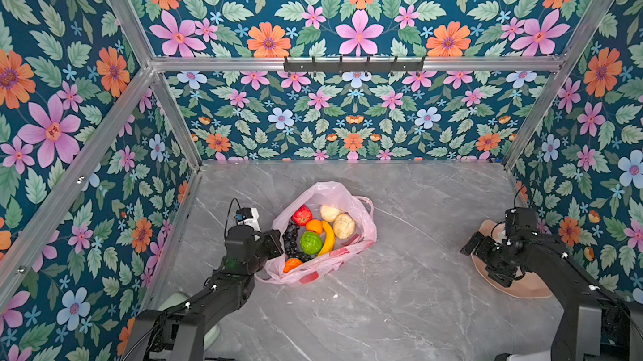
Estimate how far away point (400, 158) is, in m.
1.26
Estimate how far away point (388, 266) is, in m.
0.97
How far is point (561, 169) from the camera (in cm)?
99.3
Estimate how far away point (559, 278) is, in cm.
53.9
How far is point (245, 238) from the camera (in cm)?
70.4
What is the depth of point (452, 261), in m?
0.98
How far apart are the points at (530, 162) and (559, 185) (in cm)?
16.6
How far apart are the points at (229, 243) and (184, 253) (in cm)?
40.1
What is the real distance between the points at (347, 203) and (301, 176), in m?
0.30
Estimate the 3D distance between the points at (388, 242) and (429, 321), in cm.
25.4
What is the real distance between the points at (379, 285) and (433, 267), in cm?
17.4
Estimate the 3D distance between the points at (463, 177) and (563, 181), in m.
0.30
